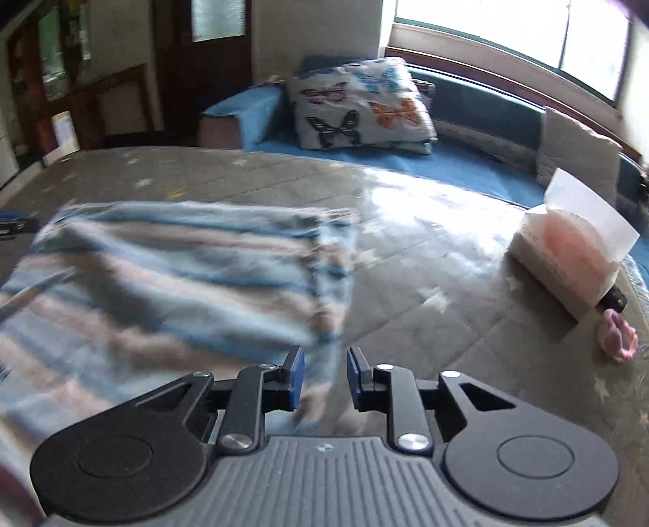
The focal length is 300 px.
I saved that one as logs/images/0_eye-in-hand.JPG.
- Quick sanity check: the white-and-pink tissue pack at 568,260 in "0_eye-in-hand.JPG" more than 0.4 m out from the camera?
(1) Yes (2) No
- (2)
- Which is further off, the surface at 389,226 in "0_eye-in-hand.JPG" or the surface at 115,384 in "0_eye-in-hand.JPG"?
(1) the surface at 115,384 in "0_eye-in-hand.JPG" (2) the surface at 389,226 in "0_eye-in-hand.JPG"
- (2)
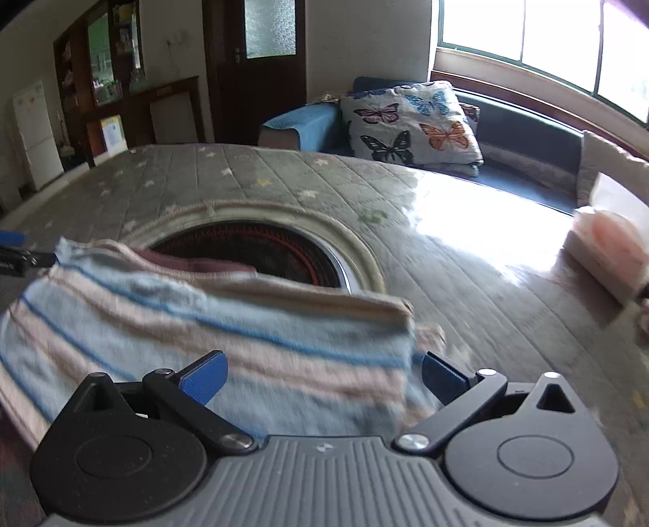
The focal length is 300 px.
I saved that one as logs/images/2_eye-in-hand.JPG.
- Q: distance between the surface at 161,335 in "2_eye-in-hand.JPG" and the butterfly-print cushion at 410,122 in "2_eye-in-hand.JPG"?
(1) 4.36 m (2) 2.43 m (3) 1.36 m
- (3)
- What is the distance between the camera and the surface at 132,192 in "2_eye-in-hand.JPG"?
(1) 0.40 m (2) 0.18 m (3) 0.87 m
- (1)
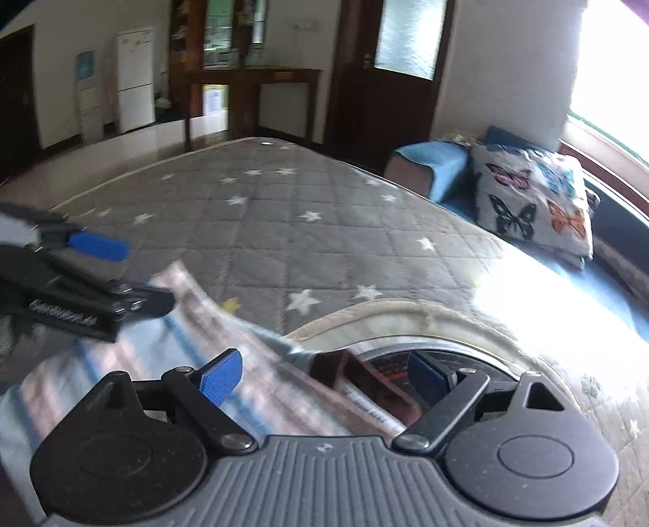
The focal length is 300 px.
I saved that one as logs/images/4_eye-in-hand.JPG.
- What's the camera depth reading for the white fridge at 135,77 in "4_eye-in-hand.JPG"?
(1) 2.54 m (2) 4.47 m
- (1)
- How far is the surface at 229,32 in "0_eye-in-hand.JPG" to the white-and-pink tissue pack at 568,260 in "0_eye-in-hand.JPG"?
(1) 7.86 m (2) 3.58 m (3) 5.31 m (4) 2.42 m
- (4)
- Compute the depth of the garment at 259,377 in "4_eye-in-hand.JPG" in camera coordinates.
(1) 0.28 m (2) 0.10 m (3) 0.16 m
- (3)
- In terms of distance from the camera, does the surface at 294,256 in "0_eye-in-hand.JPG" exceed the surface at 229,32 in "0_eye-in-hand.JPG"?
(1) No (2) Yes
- (1)
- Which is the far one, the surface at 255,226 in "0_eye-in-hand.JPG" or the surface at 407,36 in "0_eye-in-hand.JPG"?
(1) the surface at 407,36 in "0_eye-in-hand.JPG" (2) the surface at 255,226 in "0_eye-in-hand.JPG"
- (1)
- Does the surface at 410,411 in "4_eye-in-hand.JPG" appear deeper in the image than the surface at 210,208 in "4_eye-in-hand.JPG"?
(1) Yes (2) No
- (2)
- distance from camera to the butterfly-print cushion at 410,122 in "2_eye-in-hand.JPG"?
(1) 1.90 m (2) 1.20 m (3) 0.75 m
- (2)
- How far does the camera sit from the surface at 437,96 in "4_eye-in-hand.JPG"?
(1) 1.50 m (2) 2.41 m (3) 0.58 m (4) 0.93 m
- (1)
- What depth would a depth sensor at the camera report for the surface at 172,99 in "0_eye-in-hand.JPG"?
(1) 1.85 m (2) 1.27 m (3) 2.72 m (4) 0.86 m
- (1)
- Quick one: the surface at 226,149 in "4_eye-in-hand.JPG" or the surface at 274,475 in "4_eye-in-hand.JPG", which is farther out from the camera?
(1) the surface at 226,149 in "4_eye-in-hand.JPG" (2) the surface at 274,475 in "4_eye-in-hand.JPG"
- (1)
